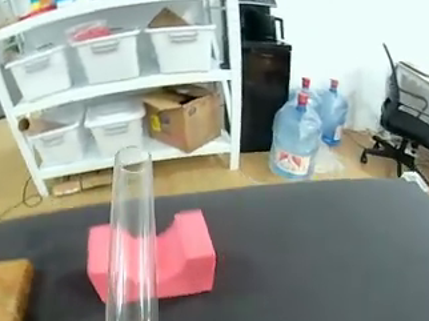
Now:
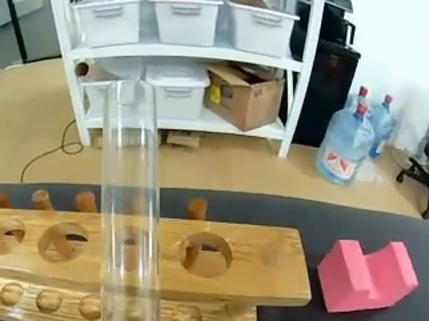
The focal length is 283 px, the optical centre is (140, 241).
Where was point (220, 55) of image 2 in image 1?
[149, 83]
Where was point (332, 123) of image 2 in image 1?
[276, 122]
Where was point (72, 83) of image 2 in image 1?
[19, 138]
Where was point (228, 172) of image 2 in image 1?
hidden
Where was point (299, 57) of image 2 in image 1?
[226, 66]
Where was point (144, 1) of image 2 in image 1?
[67, 48]
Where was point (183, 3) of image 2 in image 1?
[101, 41]
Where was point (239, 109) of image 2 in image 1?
[178, 132]
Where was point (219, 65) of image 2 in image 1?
[154, 94]
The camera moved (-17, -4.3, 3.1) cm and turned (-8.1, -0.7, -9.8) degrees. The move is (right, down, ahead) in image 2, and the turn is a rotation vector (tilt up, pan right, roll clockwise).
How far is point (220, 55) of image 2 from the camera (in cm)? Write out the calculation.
Same point in image 1: (149, 83)
Lens distortion: too large to triangulate
Estimated depth ≈ 100.5 cm
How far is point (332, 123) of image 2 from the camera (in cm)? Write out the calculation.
Same point in image 1: (276, 122)
Lens distortion: too large to triangulate
Estimated depth ≈ 114.8 cm
